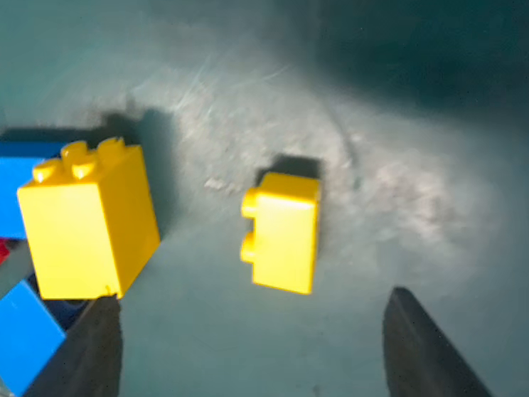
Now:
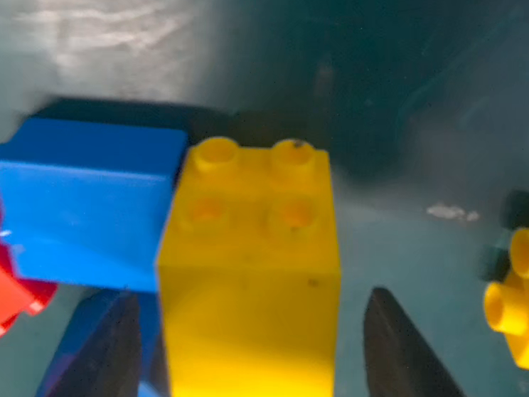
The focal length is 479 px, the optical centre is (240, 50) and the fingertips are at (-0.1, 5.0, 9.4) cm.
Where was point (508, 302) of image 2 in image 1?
[245, 239]
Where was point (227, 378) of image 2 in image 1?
[59, 268]
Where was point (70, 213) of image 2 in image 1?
[0, 188]
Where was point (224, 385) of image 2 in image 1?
[59, 274]
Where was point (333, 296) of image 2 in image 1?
[103, 203]
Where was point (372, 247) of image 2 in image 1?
[177, 210]
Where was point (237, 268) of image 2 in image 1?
[55, 191]
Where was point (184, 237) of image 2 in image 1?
[36, 181]
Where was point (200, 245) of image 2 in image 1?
[41, 183]
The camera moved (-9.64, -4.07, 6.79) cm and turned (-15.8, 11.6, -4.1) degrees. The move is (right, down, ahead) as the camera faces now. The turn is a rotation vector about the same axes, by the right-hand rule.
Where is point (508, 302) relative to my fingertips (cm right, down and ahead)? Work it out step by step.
In image 1: (245, 239)
Lens distortion: small
Corrected for the turn = (245, 239) rotated by (15.8, -11.6, 4.1) degrees = (141, 97)
Parallax in x = 141 - 508 = -367 px
Pixels from centre = 141 - 240 = -99 px
Depth = (focal length × move right - pixels from centre × move ahead) / parallax = (479 × (-9.64) - (-99) × 6.79) / (-367) = (-4617.56 - (-672.21)) / (-367) = -3945.35 / (-367) = 10.8 cm
Right of the camera ≈ 6.0 cm
Down from the camera ≈ 5.3 cm
From the fingertips = (right, down, depth) - fingertips = (6.0, 5.3, 10.8) - (-0.1, 5.0, 9.4) = (6.1, 0.3, 1.4) cm
Between the fingers? no
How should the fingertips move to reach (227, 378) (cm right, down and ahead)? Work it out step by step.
In image 1: (59, 268)
Lens distortion: small
Corrected for the turn = (59, 268) rotated by (15.8, -11.6, 4.1) degrees = (-53, 120)
Parallax in x = -53 - 227 = -280 px
Pixels from centre = -53 - 240 = -293 px
Depth = (focal length × move right - pixels from centre × move ahead) / parallax = (479 × (-9.64) - (-293) × 6.79) / (-280) = (-4617.56 - (-1989.47)) / (-280) = -2628.09 / (-280) = 9.4 cm
Right of the camera ≈ -0.3 cm
Down from the camera ≈ 6.0 cm
From the fingertips = (right, down, depth) - fingertips = (-0.3, 6.0, 9.4) - (-0.1, 5.0, 9.4) = (-0.2, 1.0, 0.0) cm
Between the fingers? yes
